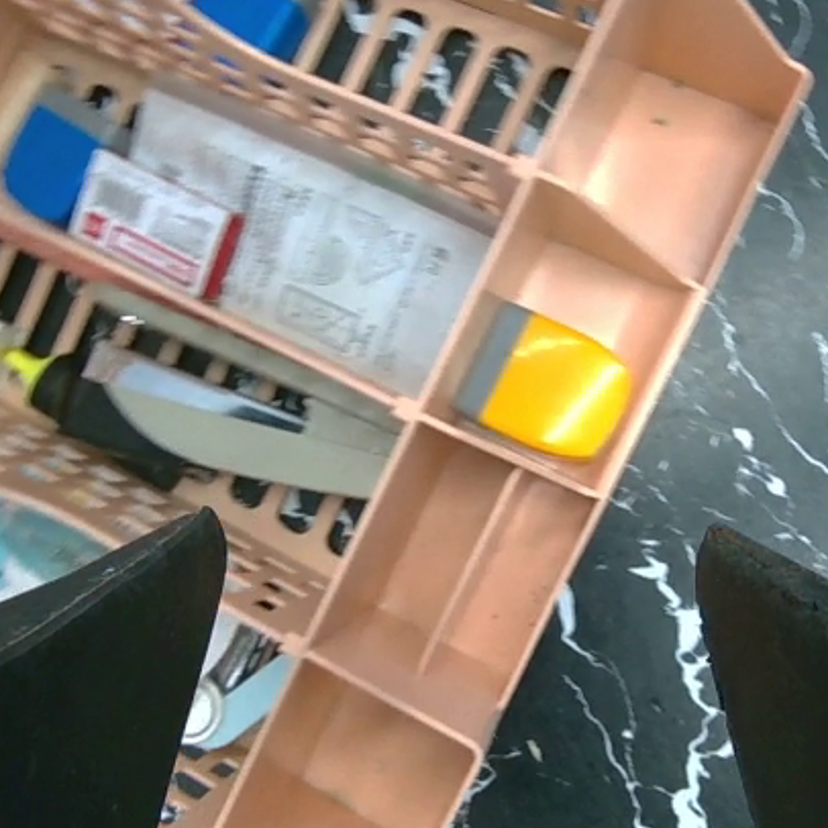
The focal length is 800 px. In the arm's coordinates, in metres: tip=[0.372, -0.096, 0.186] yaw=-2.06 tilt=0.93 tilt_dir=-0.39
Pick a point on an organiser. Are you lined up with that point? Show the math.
Organiser: at (408, 623)
Spot straight below the gripper: (514, 510)
Offset right in the image ≈ -0.043 m
Offset up in the image ≈ -0.045 m
Image right, in the arm's axes = (cos(yaw), sin(yaw)) = (cos(-2.06), sin(-2.06)) = (-0.470, -0.883)
Image up, in the arm's axes = (-sin(yaw), cos(yaw)) = (0.883, -0.470)
Move = offset right · image right + offset up · image up = -0.043 · (-0.470, -0.883) + (-0.045) · (0.883, -0.470) = (-0.020, 0.059) m
Target = tip + move = (0.372, -0.096) + (-0.020, 0.059) = (0.352, -0.037) m
Length of the move = √((-0.020)² + 0.059²) = 0.062 m
Lined up (within 0.02 m)? 0.062 ≥ 0.02, so no
